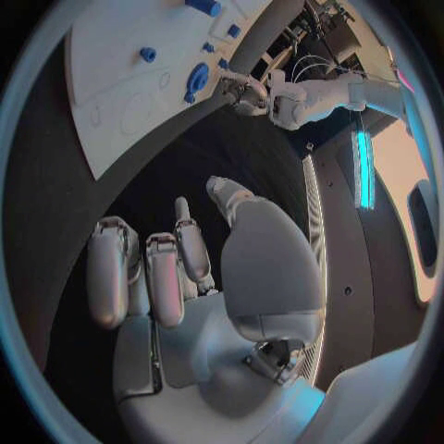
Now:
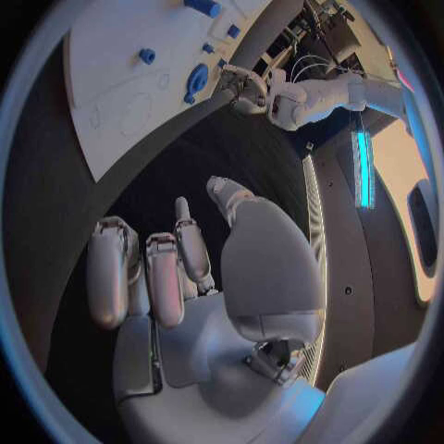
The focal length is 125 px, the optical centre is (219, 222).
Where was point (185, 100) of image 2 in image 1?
[185, 99]
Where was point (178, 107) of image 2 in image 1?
[179, 106]
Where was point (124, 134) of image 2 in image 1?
[124, 133]
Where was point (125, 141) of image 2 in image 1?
[125, 140]
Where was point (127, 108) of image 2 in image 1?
[127, 107]
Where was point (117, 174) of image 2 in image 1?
[117, 173]
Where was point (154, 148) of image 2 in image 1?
[154, 147]
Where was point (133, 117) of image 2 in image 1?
[133, 115]
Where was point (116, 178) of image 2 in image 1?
[116, 178]
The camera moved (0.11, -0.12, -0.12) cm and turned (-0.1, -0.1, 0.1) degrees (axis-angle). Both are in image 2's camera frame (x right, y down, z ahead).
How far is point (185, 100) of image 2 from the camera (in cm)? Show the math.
In image 1: (185, 99)
Lens distortion: too large to triangulate
Depth by eye ≈ 22.2 cm
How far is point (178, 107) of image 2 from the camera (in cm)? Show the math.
In image 1: (179, 106)
Lens distortion: too large to triangulate
Depth by eye ≈ 23.1 cm
